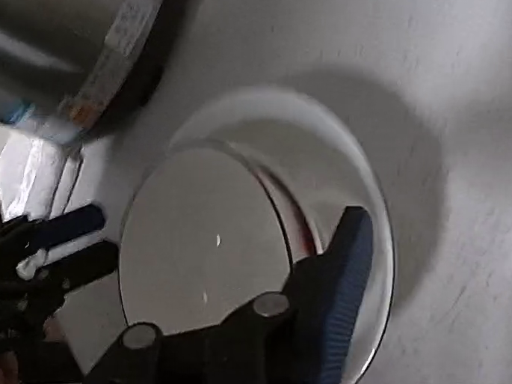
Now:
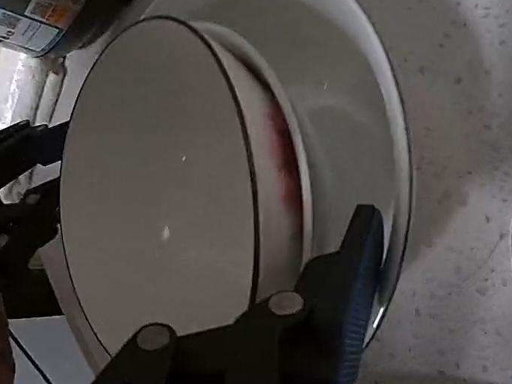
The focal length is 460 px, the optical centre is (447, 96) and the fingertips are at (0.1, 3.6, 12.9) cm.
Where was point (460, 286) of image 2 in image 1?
[435, 329]
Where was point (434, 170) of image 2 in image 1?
[410, 244]
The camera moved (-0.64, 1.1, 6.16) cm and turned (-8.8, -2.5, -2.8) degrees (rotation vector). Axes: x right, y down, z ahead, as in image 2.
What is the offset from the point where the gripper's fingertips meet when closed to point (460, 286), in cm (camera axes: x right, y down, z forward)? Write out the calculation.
Match in image 1: (435, 329)
Lens distortion: too large to triangulate
Depth by eye: about 16.4 cm
Right of the camera: about 0.5 cm
Down from the camera: about 7.2 cm
Offset = (right, down, depth) - fingertips = (0.5, 7.2, 16.4) - (0.1, 3.6, 12.9) = (0.4, 3.6, 3.5) cm
Is that point where the fingertips would close? no
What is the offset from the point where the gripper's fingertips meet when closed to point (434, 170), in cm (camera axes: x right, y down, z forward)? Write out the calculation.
Match in image 1: (410, 244)
Lens distortion: small
Corrected for the turn = (410, 244) rotated by (8.8, 2.5, 2.8) degrees = (426, 167)
Disparity in x = 426 - 434 = -8 px, too small to triangulate
Depth by eye: about 17.6 cm
Right of the camera = (x - centre x) * depth / focal length = (434 - 447) * 17.6 / 460 = -0.5 cm
Down from the camera = (y - centre y) * depth / focal length = (170 - 96) * 17.6 / 460 = 2.8 cm
Offset = (right, down, depth) - fingertips = (-0.5, 2.8, 17.6) - (0.1, 3.6, 12.9) = (-0.6, -0.8, 4.7) cm
Is that point where the fingertips would close? no
